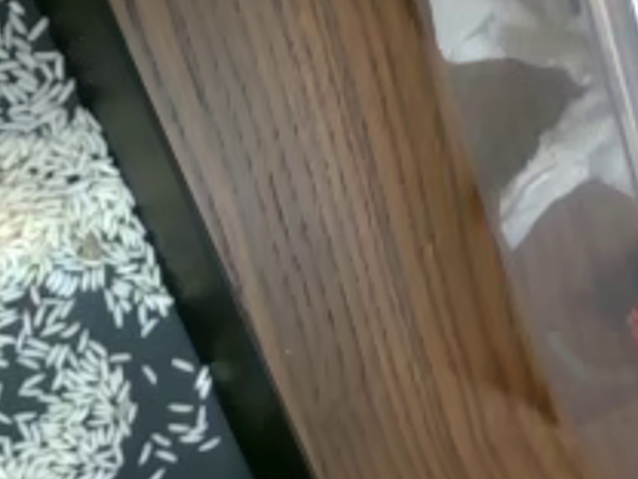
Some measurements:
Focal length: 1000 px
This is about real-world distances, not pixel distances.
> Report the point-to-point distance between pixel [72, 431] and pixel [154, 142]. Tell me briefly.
roughly 8.2 centimetres
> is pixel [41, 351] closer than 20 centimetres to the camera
no
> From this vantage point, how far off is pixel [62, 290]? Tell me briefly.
24.7 centimetres.
